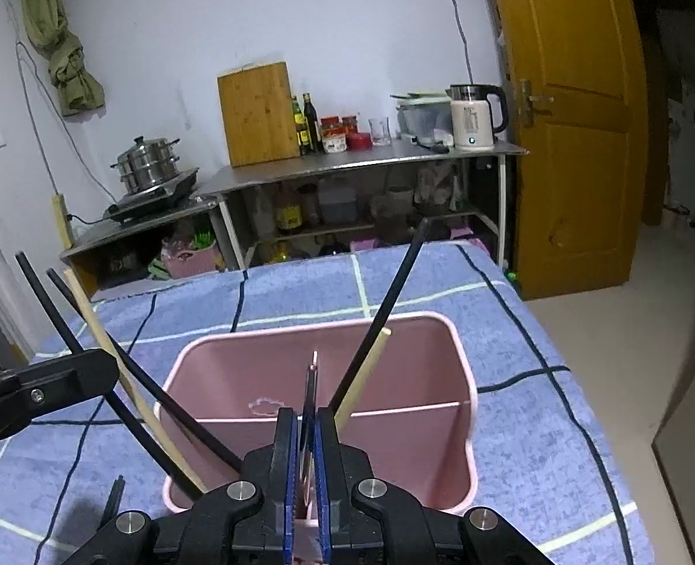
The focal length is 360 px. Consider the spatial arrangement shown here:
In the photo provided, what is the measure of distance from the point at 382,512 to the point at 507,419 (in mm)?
244

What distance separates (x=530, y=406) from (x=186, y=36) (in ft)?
5.75

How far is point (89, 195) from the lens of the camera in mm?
1329

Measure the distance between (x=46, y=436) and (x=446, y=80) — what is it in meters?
1.76

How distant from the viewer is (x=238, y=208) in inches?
51.68

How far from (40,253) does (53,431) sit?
3.679 ft

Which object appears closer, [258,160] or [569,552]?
[569,552]

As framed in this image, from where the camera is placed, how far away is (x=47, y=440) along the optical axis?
28.5 centimetres

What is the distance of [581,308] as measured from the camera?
1437mm

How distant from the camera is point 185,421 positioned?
15.4cm

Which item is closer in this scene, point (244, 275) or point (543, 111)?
point (244, 275)

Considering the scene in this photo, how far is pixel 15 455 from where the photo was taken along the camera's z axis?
0.850 ft

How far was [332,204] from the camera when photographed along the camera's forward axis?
1.51 m

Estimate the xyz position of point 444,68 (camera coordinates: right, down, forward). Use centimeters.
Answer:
(45.8, -96.9, 136.2)

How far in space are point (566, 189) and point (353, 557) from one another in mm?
1617

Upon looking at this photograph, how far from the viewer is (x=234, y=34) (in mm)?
1232

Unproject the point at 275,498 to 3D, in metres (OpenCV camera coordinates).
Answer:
(-0.016, 0.049, 0.070)

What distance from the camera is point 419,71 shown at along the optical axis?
4.489 ft

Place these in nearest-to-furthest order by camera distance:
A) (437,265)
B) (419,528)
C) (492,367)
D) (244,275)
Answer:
(419,528) → (492,367) → (437,265) → (244,275)

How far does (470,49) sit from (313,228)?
3.754ft

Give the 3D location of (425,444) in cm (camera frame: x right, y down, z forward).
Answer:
(4.1, 8.0, 16.5)

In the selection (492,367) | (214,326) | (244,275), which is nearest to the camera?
(492,367)
